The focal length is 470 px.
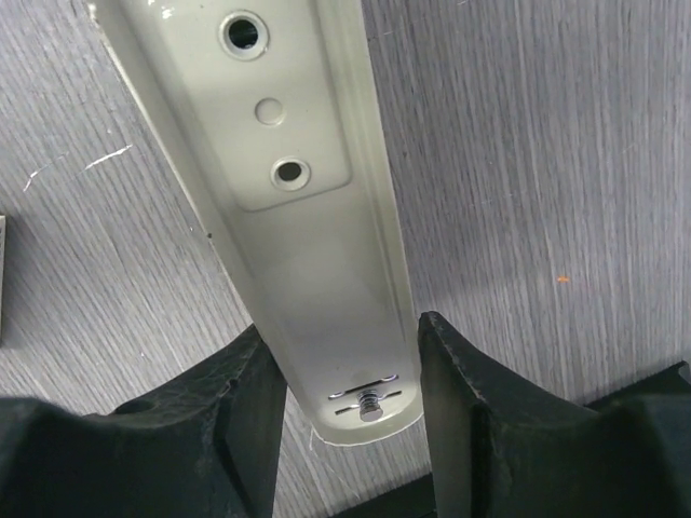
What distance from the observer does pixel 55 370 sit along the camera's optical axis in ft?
0.59

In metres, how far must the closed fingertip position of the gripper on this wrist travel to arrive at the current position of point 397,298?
0.04

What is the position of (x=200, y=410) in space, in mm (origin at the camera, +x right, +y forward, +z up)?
(-22, 71, -23)

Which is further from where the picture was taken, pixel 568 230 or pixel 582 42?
pixel 568 230

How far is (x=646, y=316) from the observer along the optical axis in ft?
0.65

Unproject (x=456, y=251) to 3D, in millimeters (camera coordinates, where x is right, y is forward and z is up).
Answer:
(42, 177, 3)

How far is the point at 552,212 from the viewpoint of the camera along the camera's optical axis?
0.17 metres

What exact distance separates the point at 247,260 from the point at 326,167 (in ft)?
0.08

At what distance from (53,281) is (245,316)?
0.07 metres

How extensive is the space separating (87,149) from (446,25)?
0.12 meters

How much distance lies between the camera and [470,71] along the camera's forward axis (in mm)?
151

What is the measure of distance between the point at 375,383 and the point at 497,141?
0.09m

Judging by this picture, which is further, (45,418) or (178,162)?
(178,162)

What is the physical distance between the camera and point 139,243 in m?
0.16

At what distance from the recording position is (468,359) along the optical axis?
9.7cm

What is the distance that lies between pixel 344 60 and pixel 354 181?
0.072 ft

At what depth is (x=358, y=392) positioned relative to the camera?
0.13 meters

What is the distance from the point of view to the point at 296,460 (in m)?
0.21

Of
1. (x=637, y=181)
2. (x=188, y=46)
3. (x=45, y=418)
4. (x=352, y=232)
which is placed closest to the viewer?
(x=45, y=418)

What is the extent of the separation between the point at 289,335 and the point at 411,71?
0.09 metres

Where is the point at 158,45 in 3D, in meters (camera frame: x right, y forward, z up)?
(-0.027, 0.069, 0.031)

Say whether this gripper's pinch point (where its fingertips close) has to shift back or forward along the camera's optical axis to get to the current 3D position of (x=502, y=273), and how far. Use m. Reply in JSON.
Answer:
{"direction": "forward", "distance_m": 0.033}

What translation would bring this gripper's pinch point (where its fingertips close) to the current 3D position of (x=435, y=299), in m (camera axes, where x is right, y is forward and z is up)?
(0.033, 0.035, 0.004)

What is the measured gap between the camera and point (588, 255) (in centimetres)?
18.3

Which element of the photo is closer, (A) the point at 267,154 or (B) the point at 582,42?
(A) the point at 267,154

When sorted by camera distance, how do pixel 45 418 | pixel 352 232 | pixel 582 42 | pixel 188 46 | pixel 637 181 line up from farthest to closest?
pixel 637 181 → pixel 582 42 → pixel 352 232 → pixel 188 46 → pixel 45 418

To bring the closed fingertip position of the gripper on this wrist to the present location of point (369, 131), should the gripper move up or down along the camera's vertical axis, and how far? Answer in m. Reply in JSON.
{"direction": "up", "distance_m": 0.043}
